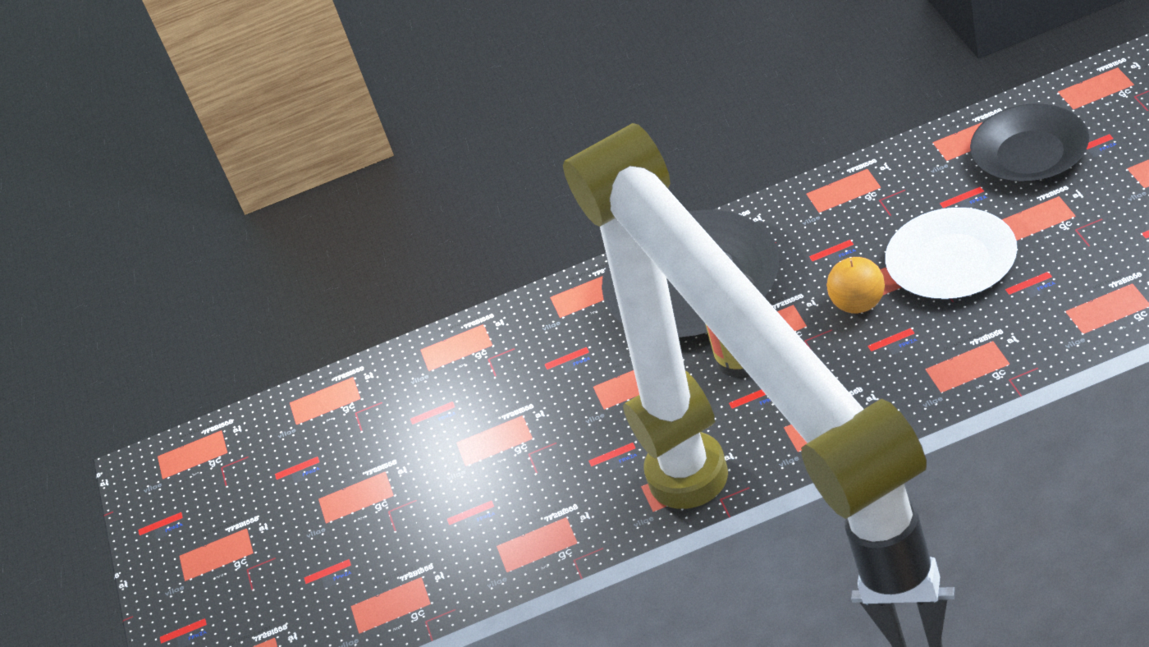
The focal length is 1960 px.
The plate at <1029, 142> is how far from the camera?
2.45 metres
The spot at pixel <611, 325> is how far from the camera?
2.41 metres
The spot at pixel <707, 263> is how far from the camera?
1.71 metres
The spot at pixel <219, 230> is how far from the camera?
4.11 metres
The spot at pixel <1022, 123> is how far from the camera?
2.47 metres
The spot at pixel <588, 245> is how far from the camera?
3.81 metres
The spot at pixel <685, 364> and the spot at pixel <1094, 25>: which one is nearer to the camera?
the spot at pixel <685, 364>
